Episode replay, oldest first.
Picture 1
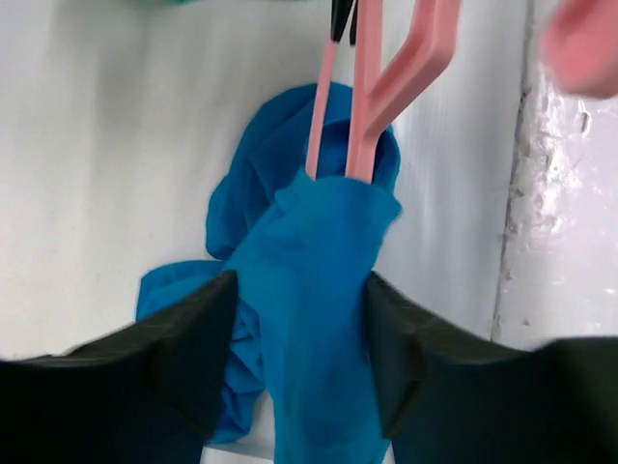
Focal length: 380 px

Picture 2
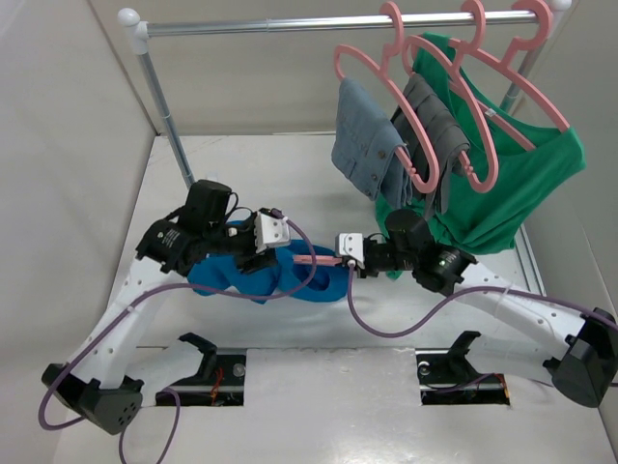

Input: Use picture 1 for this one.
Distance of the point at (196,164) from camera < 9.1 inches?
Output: No
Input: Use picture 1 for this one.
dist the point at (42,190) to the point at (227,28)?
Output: ~11.4 inches
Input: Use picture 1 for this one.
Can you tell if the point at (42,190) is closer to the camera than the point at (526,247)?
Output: No
